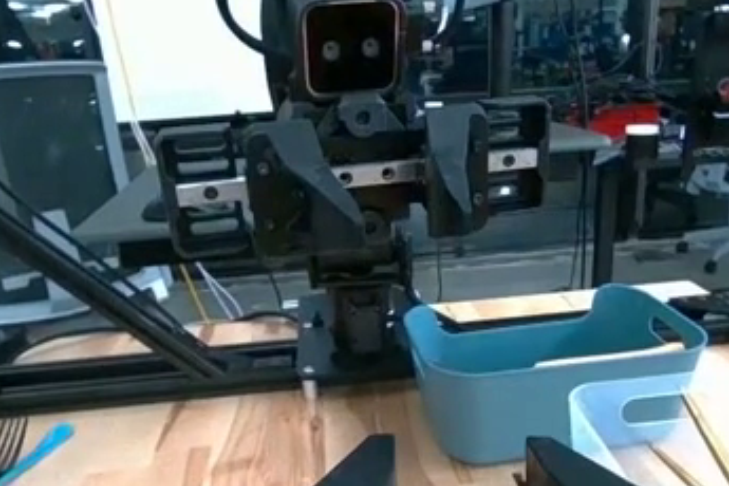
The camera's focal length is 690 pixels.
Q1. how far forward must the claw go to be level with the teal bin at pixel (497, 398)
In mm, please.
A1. Approx. 320 mm.

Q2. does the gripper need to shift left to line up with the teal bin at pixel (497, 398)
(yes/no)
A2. No.

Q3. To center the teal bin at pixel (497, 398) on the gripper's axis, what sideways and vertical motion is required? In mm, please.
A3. 51 mm to the right / 142 mm down.

